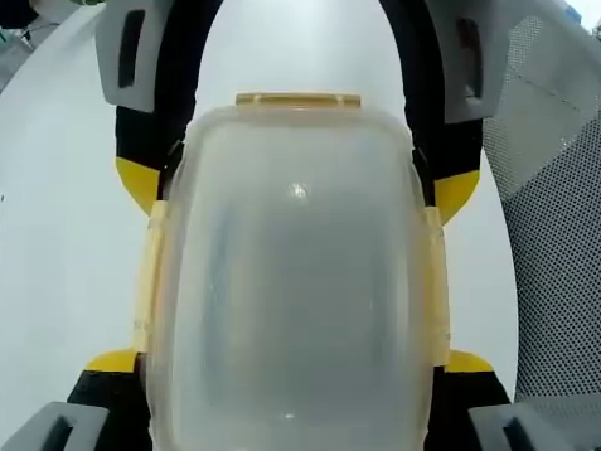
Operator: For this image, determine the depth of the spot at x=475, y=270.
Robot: 16.2 cm.
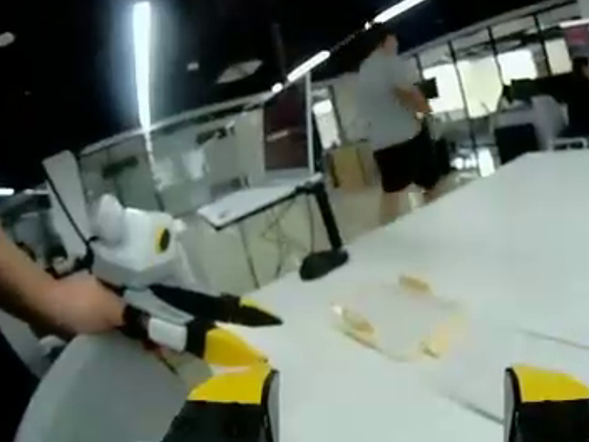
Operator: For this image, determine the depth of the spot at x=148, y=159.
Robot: 516.4 cm.
